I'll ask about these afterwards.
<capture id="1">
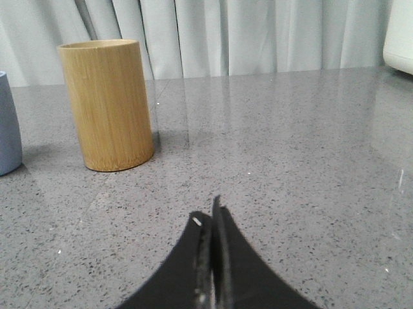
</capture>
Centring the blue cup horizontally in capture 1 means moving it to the right.
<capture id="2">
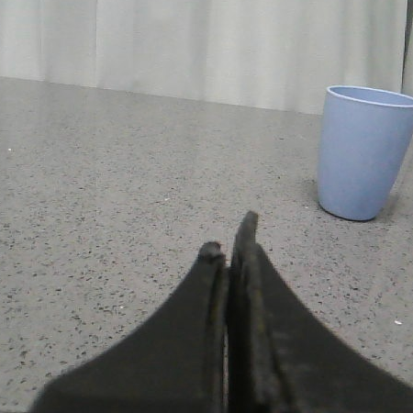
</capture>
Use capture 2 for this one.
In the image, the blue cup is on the right.
